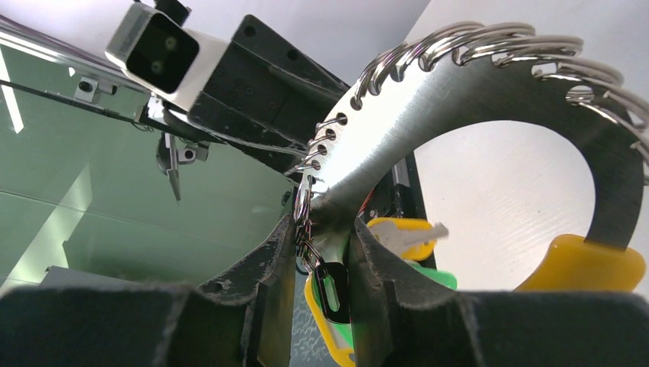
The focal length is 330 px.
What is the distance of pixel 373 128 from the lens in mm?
105

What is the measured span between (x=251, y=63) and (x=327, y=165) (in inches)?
4.68

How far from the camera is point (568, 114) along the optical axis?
0.09m

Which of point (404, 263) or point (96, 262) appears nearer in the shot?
point (404, 263)

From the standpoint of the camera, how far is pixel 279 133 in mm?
203

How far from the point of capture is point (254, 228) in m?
1.96

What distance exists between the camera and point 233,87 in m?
0.20

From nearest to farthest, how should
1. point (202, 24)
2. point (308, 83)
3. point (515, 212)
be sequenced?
1. point (308, 83)
2. point (515, 212)
3. point (202, 24)

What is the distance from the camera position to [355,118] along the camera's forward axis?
0.11m

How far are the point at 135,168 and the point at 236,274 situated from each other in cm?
189.2

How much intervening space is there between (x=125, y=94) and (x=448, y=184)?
77.2 cm

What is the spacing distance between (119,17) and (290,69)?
0.64 metres

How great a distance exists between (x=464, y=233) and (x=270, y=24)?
55.5 cm

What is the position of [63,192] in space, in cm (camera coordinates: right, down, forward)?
(-137.7, 4.4, 170.1)

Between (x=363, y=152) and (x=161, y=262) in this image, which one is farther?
(x=161, y=262)

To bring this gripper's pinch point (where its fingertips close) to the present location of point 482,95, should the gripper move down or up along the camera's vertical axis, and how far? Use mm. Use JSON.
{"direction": "up", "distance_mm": 41}

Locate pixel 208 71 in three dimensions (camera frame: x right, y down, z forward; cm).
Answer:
(-7.7, -7.3, 21.3)

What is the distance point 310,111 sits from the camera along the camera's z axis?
0.21 meters

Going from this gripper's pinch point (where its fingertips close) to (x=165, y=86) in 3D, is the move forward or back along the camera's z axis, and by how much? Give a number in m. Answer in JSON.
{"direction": "forward", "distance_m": 0.059}

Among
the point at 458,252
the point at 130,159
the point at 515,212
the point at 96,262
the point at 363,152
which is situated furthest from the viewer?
the point at 96,262

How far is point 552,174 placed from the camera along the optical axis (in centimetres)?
25.4

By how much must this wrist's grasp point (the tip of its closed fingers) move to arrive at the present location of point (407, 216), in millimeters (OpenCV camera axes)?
(105, 25, 274)

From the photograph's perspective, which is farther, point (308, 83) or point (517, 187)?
point (517, 187)

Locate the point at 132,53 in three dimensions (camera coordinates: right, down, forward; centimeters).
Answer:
(-11.5, -7.7, 19.2)

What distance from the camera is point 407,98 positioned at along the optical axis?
0.312 feet

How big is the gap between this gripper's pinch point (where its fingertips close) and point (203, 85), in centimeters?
13.0

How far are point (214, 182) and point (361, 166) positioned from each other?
1795 millimetres
